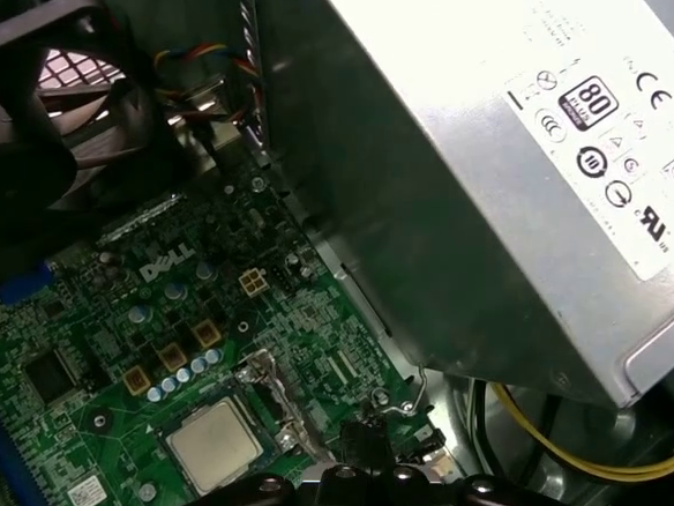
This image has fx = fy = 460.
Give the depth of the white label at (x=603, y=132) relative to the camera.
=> approx. 9 centimetres
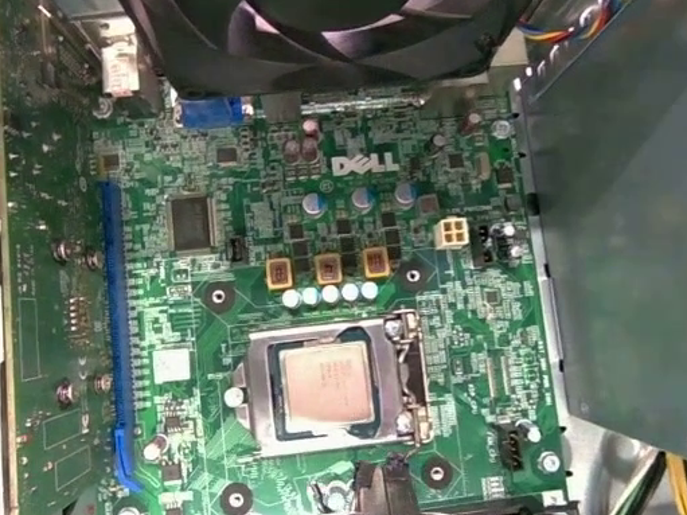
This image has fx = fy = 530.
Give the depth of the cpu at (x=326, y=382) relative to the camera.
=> approx. 20 centimetres
